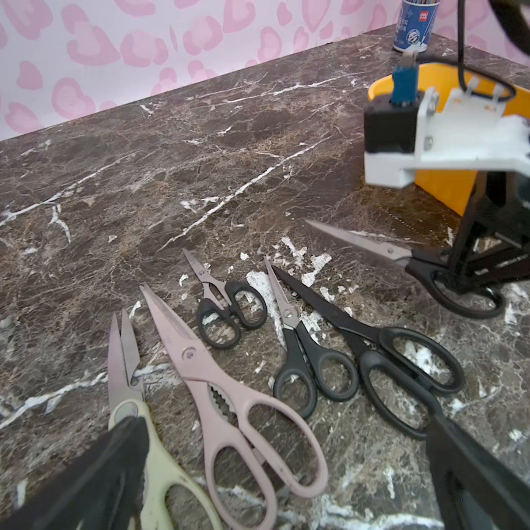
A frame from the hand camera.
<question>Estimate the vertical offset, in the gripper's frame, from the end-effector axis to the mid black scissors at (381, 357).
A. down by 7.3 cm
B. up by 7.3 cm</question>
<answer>A</answer>
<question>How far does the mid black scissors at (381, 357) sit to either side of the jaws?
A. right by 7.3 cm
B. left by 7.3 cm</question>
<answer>A</answer>
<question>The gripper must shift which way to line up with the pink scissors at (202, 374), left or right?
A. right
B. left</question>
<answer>B</answer>
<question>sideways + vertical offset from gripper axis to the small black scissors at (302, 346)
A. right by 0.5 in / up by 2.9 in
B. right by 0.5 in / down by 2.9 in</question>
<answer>B</answer>
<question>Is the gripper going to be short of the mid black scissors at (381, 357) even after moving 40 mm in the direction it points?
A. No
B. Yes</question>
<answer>B</answer>
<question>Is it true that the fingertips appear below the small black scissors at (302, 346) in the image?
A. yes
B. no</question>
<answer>A</answer>
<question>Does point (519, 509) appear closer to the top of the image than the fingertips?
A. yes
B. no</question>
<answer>B</answer>
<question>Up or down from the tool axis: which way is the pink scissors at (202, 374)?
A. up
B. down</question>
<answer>B</answer>
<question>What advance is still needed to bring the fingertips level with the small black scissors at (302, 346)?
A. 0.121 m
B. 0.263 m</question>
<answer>A</answer>
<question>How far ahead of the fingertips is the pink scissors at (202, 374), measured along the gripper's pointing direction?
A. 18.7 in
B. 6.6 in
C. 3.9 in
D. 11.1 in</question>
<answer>C</answer>
